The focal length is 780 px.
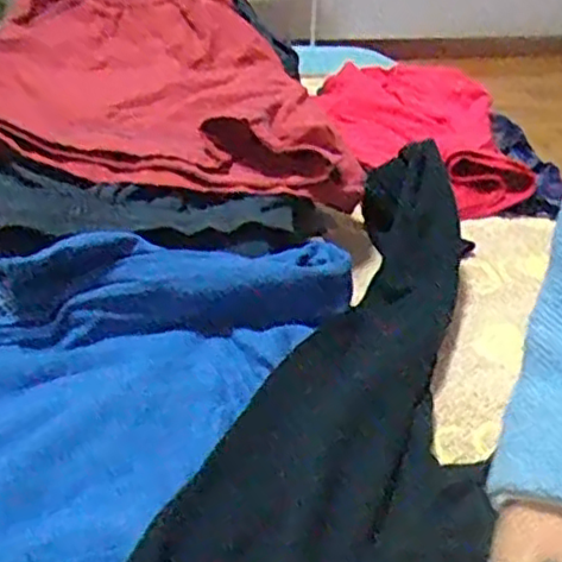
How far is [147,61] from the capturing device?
734mm

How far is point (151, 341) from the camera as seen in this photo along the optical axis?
48.1 cm

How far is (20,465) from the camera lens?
385 millimetres

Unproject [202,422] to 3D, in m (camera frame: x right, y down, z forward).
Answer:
(-0.042, 0.076, 0.419)

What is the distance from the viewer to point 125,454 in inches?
15.59

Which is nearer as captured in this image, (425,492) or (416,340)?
(425,492)

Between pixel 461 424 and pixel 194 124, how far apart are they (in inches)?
11.62

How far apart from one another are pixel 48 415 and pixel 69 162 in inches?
7.78

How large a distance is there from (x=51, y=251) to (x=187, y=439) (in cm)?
14.4

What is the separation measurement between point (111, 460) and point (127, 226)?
173 millimetres

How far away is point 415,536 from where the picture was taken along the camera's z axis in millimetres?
358

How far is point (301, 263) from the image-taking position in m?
0.506

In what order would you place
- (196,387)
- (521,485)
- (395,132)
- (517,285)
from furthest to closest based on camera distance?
(395,132) > (517,285) > (196,387) > (521,485)

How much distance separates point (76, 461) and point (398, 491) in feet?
0.529

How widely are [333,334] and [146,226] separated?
0.467 ft

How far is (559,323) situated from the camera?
0.262m

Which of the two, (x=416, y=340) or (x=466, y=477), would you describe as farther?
(x=416, y=340)

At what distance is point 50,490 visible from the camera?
0.376m

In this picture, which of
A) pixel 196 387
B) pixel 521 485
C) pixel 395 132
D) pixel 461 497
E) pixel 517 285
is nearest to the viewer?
pixel 521 485

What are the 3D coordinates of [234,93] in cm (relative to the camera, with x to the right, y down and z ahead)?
(-3.7, -14.9, 63.0)

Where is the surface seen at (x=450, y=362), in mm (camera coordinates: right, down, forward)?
(111, 54, 507)

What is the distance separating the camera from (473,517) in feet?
1.212

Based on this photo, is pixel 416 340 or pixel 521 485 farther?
pixel 416 340
